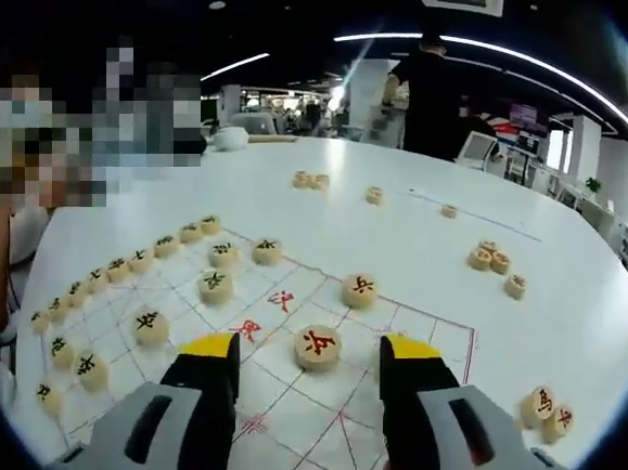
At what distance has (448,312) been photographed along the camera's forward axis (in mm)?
148

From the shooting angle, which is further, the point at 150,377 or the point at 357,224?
the point at 357,224

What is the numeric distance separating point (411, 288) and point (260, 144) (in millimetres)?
907

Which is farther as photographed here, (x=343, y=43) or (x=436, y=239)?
(x=343, y=43)

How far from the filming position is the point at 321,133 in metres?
4.519

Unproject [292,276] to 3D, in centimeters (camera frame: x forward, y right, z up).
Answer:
(18.6, -1.8, -3.4)

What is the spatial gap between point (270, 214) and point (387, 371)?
0.239 meters

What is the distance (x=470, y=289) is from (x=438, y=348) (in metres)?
0.078

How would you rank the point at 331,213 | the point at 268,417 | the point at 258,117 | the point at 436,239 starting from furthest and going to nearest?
the point at 258,117, the point at 331,213, the point at 436,239, the point at 268,417

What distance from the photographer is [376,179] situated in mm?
453

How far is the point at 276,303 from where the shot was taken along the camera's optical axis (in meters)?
0.159

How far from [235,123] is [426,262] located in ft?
5.362

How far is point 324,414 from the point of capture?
9.0 cm

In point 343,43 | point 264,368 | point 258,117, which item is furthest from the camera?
point 343,43

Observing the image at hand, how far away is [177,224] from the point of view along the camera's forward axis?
0.259 m

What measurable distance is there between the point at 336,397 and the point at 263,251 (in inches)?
5.30

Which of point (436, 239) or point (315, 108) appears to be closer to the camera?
point (436, 239)

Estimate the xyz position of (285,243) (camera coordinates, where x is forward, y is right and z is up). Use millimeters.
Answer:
(230, -28, -8)

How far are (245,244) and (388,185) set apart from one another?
0.994 ft

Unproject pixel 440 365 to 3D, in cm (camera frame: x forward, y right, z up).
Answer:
(7.3, 5.3, -5.4)

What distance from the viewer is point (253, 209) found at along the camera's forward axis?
30.1 cm

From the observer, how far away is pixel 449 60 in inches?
126.10

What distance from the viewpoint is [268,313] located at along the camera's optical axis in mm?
150
